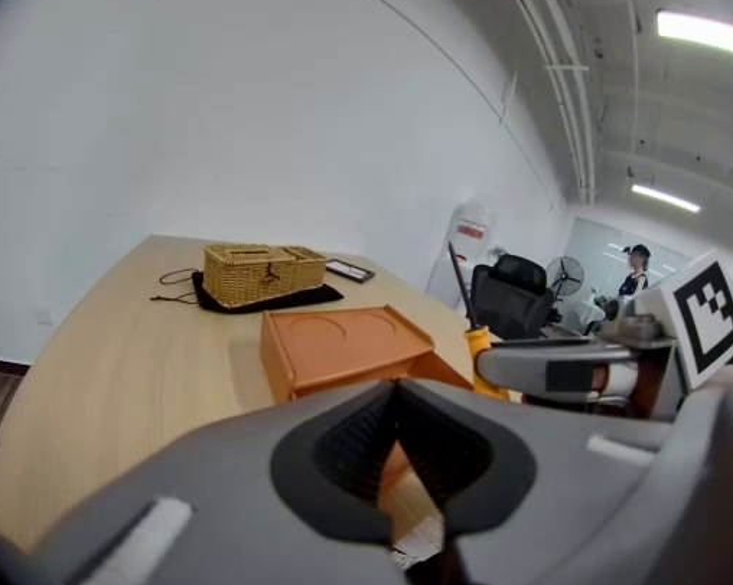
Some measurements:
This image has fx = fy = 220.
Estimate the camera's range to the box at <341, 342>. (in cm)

31.3 cm

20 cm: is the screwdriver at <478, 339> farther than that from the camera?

no

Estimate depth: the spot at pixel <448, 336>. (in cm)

56.1 cm

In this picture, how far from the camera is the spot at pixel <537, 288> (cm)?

106.8 cm

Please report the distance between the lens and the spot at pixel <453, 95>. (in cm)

100.2 cm

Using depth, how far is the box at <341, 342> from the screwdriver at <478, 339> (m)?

0.206 m

